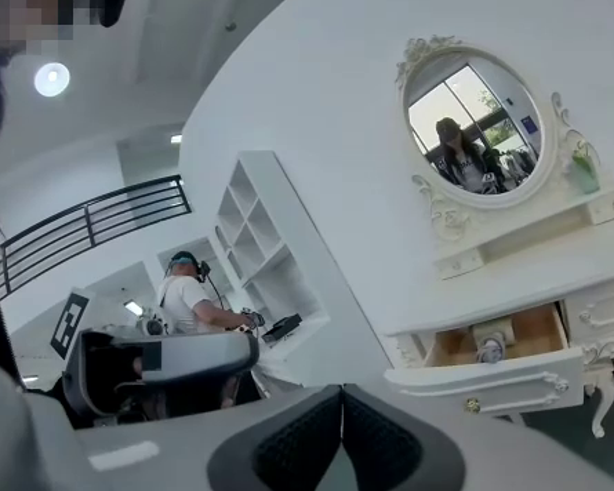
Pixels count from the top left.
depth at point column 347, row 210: 110.2 cm
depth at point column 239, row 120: 160.9 cm
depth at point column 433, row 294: 59.5 cm
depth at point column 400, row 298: 98.6 cm
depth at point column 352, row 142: 95.1 cm
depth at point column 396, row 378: 36.2 cm
